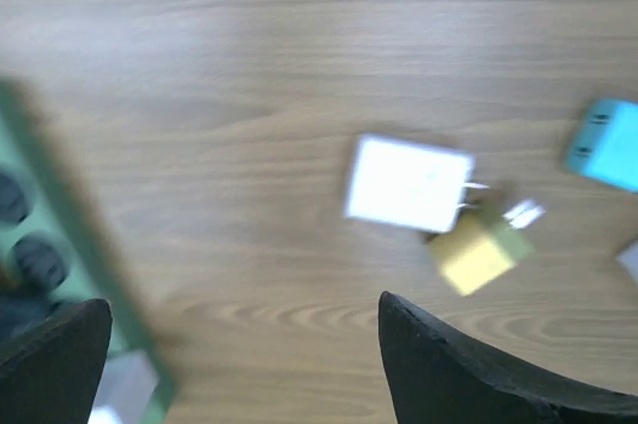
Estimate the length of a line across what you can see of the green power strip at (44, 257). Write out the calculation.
Actual size ≈ 5.2 cm
Opposite edges: (11, 277), (87, 234)
Size in pixels = sqrt((87 - 11)^2 + (277 - 234)^2) = 87 px
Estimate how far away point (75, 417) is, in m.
0.12
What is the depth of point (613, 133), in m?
0.24
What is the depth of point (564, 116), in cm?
25.9
